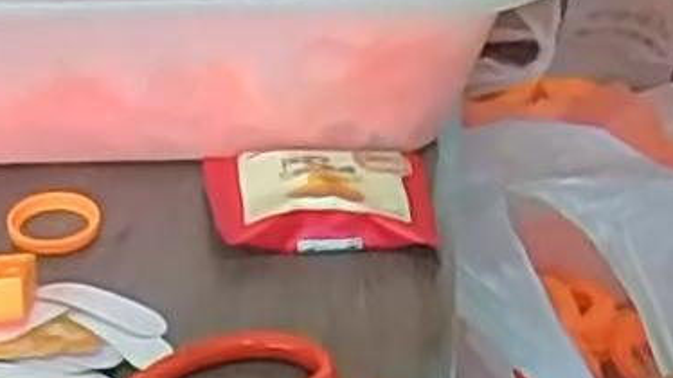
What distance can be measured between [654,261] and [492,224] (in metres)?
0.08

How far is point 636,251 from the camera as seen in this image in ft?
1.87

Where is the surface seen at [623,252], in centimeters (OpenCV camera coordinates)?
(13.4, 3.0, 56.9)

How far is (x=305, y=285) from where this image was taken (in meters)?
0.42

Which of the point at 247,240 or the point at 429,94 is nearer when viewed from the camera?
the point at 247,240

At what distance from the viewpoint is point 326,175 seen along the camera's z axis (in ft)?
1.46

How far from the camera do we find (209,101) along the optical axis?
1.464ft

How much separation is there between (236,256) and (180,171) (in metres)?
0.07

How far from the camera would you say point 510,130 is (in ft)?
2.58

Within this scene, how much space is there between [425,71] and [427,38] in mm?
20

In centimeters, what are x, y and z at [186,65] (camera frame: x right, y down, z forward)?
(-5.6, -4.6, 42.8)

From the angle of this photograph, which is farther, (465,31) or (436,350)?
(465,31)

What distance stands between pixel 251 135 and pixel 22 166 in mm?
96

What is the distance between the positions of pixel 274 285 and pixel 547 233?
39.9 centimetres

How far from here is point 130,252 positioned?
425 mm

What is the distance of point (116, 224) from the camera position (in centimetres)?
43.8

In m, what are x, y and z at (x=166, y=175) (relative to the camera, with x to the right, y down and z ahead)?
(-0.070, -0.006, 0.475)

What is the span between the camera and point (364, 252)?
1.409 feet

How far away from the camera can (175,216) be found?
45.0 cm

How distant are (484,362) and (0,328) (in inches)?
10.50
